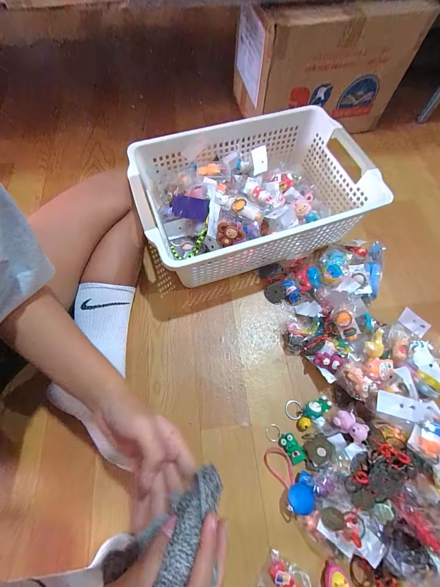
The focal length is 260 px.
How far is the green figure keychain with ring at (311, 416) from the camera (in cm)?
43.2
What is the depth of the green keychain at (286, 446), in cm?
41.0
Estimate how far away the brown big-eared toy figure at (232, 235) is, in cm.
46.0
